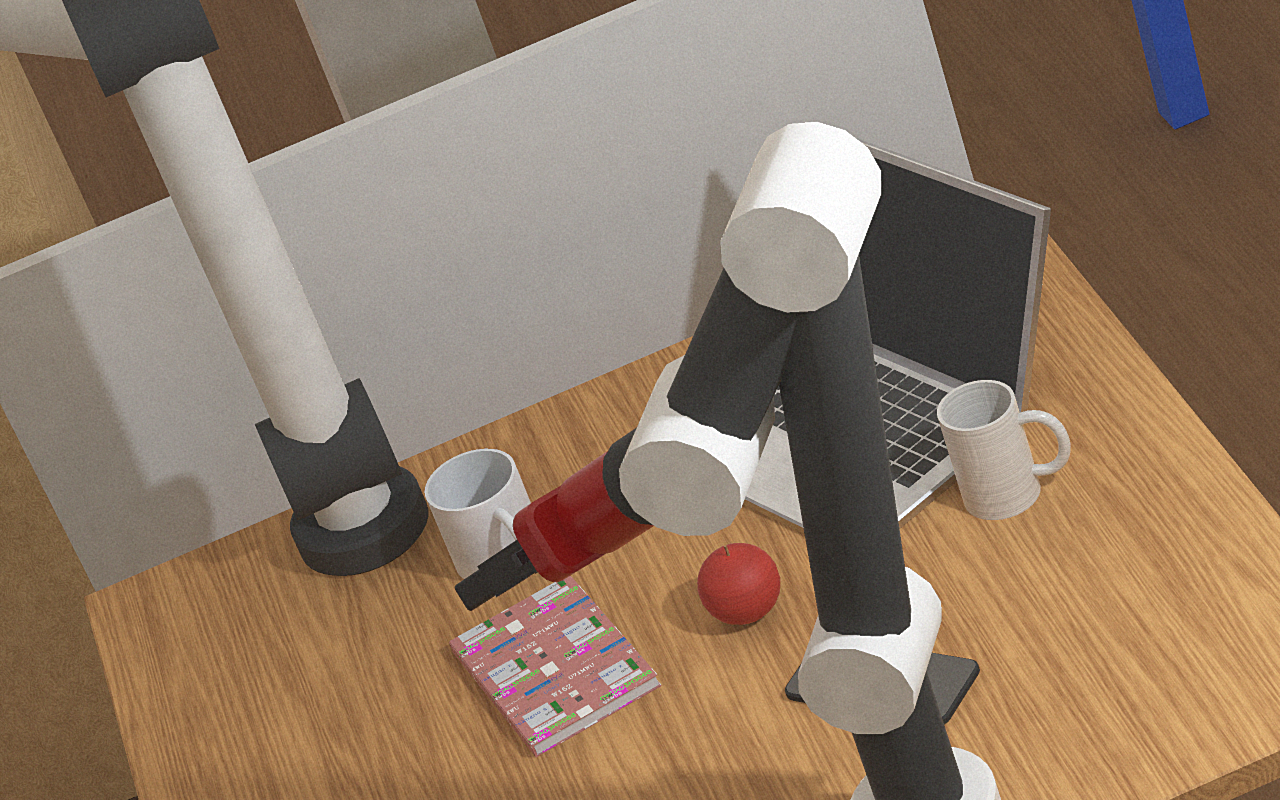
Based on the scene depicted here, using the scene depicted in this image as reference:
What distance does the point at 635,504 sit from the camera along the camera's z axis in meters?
2.355

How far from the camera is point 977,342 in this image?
298.5 cm

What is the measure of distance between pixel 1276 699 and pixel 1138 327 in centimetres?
169.9

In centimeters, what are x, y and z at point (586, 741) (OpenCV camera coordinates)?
(-4.4, 27.9, 280.8)

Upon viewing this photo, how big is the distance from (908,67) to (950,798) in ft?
3.370

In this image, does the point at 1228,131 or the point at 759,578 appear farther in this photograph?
the point at 1228,131

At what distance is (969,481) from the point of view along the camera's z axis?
2.862m

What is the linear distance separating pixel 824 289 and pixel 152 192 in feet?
10.367

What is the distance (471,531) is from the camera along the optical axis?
2975 mm

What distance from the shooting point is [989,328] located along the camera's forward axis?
9.747 feet

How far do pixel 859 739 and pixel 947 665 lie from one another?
228 millimetres

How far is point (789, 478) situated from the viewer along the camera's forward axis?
9.793ft

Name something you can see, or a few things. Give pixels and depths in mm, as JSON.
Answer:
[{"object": "mug", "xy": [476, 505], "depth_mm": 2960}]

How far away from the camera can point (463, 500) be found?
3.048 meters

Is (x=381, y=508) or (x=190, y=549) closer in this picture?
(x=381, y=508)

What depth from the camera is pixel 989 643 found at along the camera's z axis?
2.760 m

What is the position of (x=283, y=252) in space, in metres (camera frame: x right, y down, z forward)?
(-0.306, -0.127, 2.950)

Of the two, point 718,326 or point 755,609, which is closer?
point 718,326
